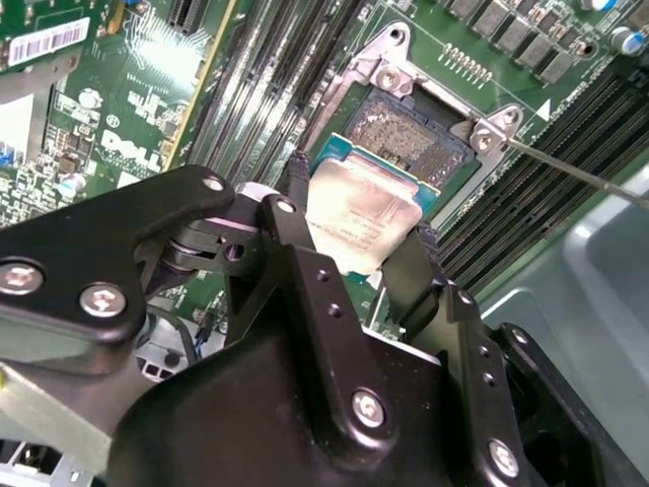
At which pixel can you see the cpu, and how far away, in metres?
[355, 218], 0.147 metres

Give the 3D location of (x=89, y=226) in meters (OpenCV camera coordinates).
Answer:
(-0.042, -0.003, 0.072)

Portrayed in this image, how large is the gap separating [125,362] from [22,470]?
0.209 metres

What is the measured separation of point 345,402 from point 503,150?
139 millimetres

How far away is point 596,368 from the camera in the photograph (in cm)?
15.1

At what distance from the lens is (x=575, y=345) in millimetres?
163

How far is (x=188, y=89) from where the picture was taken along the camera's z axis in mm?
159

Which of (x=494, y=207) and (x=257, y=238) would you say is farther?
(x=494, y=207)

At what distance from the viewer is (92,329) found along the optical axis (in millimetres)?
57

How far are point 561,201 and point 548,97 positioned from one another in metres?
0.049

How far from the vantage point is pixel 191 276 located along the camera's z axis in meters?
0.101

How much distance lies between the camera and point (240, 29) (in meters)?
0.138

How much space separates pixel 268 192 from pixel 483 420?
8.3cm

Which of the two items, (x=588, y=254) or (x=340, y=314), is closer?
(x=340, y=314)

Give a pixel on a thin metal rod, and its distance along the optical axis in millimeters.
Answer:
(579, 172), 124 millimeters

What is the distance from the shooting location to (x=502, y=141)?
0.526ft

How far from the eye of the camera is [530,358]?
0.342 feet

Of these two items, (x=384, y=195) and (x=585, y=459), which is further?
(x=384, y=195)

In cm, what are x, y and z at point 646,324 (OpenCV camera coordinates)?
(11.7, 3.0, 14.4)
